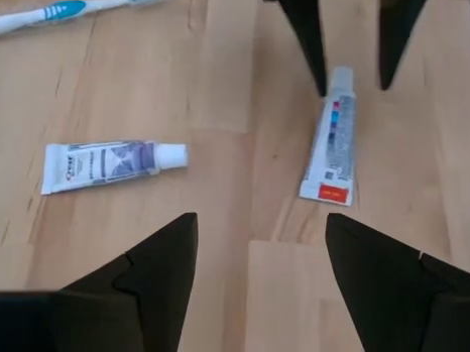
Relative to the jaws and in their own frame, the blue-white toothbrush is 0.145 m to the left, 0.090 m up and 0.192 m forward.
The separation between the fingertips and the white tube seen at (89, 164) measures 0.151 m.
